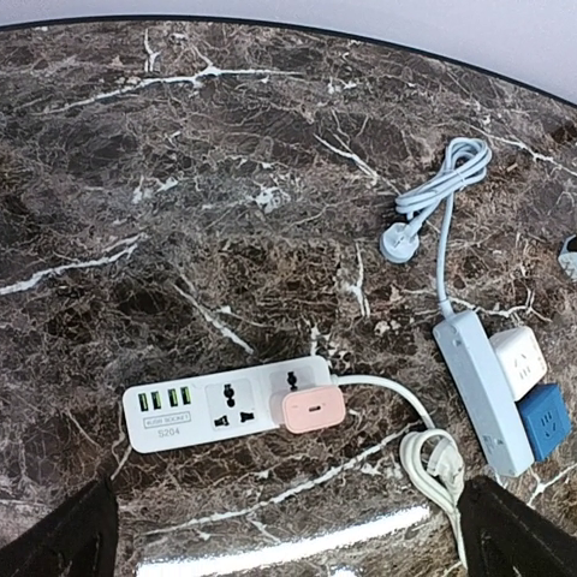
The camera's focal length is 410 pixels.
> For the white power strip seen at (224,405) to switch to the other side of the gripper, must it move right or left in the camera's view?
right
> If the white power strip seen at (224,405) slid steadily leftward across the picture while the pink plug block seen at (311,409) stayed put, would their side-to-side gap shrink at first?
no
